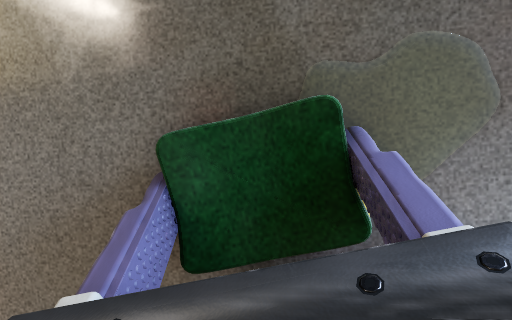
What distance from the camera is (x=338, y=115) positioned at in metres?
0.13

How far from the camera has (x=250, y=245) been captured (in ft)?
0.46

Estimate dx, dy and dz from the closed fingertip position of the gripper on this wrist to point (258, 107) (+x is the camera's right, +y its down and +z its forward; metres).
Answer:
(0.000, -0.033, 0.024)

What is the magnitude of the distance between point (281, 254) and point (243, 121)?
6.2 centimetres

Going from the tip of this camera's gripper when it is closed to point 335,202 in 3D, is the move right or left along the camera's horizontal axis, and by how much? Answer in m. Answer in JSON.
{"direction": "right", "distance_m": 0.032}

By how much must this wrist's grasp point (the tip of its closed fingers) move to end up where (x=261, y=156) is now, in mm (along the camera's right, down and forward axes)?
(1, -5, -15)

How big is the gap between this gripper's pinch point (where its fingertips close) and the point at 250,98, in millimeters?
45

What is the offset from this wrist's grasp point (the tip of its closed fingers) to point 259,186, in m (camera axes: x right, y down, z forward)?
(0.000, 0.008, -0.014)

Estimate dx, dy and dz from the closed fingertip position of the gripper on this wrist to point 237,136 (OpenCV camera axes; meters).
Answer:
(-0.010, -0.014, -0.015)

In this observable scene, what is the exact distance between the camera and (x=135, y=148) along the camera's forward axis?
0.609 ft

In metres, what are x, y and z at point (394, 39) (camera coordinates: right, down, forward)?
(0.074, -0.064, 0.167)

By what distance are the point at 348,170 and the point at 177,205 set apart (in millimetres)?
75

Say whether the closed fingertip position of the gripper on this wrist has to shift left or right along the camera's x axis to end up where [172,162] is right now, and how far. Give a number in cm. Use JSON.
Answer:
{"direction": "left", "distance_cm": 3.8}

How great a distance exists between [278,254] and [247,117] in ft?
0.20

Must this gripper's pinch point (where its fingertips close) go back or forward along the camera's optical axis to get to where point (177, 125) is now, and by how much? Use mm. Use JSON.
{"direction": "forward", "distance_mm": 29}

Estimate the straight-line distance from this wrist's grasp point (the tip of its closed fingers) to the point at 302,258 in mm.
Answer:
65

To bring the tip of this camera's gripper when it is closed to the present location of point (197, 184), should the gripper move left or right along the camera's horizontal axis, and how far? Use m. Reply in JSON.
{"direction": "left", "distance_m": 0.027}

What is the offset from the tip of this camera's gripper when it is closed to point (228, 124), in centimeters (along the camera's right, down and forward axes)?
(-1.4, -1.9, -1.5)

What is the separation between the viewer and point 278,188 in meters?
0.14

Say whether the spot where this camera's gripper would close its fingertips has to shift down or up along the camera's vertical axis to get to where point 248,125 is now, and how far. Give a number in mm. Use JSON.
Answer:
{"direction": "up", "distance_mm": 19}
